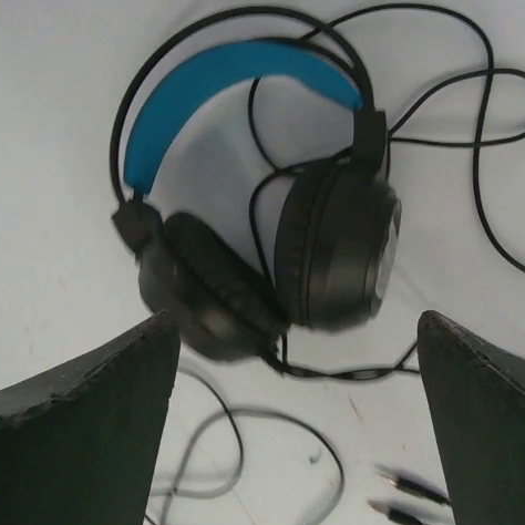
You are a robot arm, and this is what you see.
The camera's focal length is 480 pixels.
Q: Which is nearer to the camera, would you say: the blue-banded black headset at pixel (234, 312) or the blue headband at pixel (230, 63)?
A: The blue-banded black headset sits closer.
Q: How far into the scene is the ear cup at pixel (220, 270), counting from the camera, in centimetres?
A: 26.2 centimetres, roughly.
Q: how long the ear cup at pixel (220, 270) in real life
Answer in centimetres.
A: 9.4 centimetres or so.
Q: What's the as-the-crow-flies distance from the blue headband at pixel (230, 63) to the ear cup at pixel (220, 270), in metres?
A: Just about 0.142 metres.
